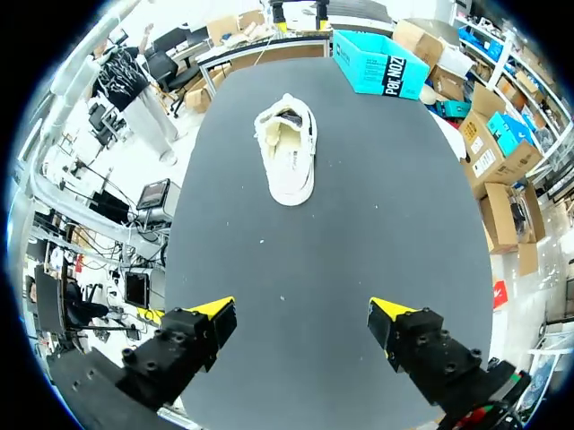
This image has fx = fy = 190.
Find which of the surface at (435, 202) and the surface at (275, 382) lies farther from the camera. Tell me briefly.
The surface at (435, 202) is more distant.
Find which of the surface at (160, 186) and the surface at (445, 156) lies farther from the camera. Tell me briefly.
The surface at (160, 186) is more distant.
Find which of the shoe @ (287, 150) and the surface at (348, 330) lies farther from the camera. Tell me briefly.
The shoe @ (287, 150) is more distant.
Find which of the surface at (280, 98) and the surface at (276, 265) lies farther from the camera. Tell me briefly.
The surface at (280, 98) is more distant.
